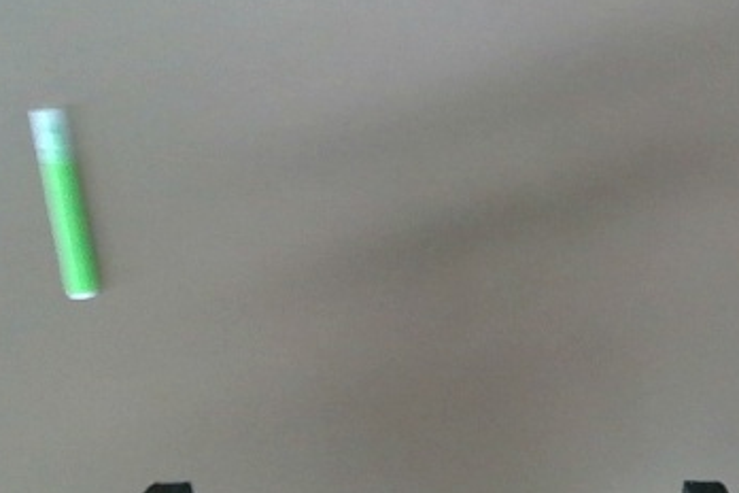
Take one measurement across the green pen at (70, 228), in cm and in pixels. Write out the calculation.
Actual size ~ 13.1 cm
Endpoints: (46, 109), (84, 298)
Size in the image = sqrt((84 - 46)**2 + (298 - 109)**2) = 193 px
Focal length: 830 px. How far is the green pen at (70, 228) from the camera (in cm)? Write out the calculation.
Depth = focal length * actual size / size in the image = 830 * 13.1 / 193 = 56.3 cm
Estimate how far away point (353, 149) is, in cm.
54.2
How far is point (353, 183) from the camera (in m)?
0.55
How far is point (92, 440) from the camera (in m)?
0.60
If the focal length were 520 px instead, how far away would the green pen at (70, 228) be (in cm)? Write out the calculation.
Depth = focal length * actual size / size in the image = 520 * 13.1 / 193 = 35.3 cm
